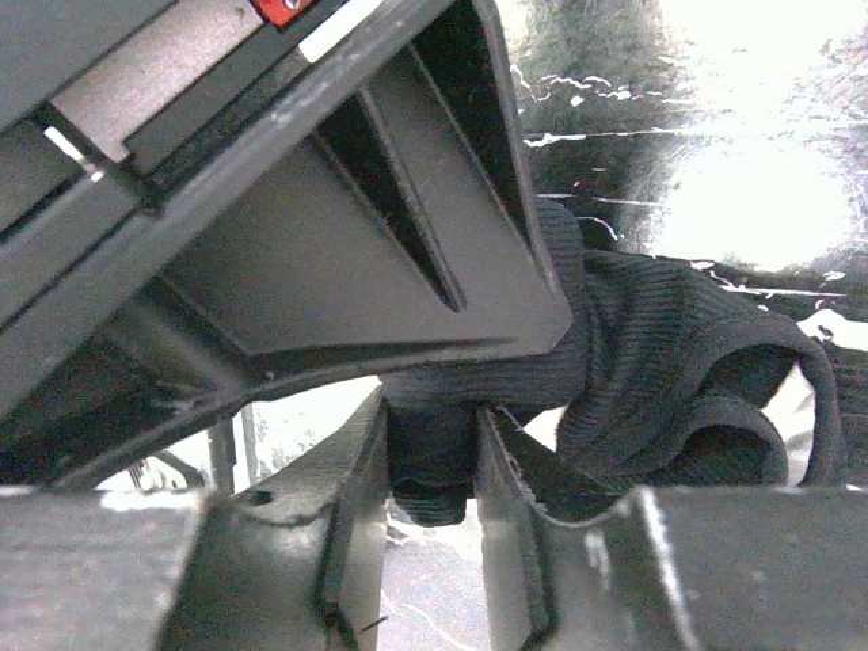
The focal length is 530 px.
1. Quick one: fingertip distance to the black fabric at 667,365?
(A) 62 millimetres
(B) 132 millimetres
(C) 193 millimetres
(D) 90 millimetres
A
